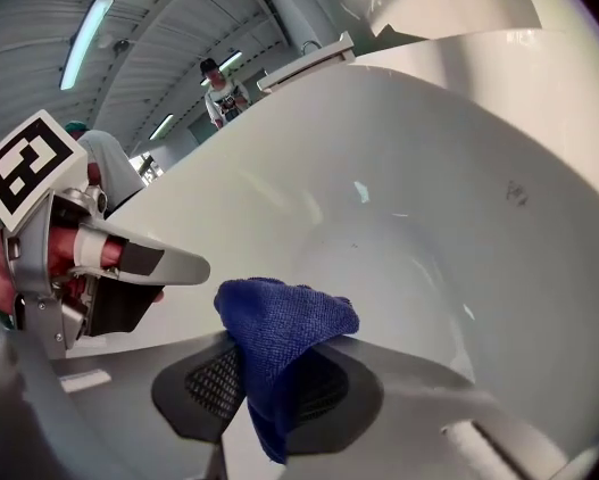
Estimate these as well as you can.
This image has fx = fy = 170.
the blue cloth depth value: 77 mm
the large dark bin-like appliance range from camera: No large dark bin-like appliance visible
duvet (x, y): Duvet not found
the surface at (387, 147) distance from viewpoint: 457 mm
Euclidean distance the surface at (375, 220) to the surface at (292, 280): 325 mm
